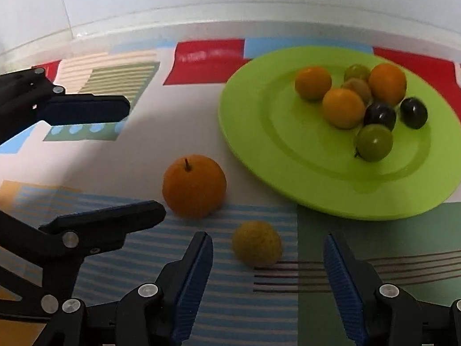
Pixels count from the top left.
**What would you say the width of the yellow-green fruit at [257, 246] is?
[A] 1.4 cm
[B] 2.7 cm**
[B] 2.7 cm

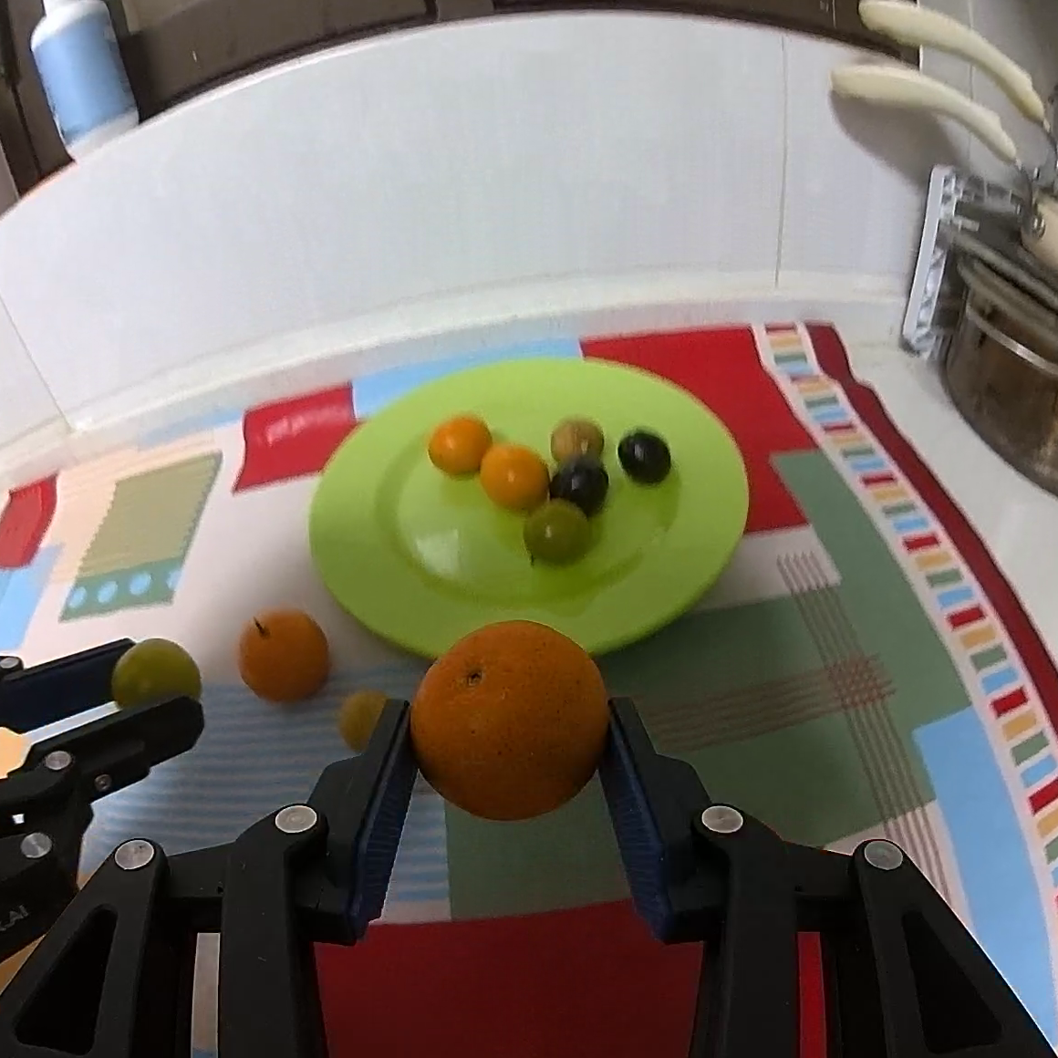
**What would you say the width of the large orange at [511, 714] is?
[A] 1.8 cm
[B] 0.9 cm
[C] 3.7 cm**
[C] 3.7 cm

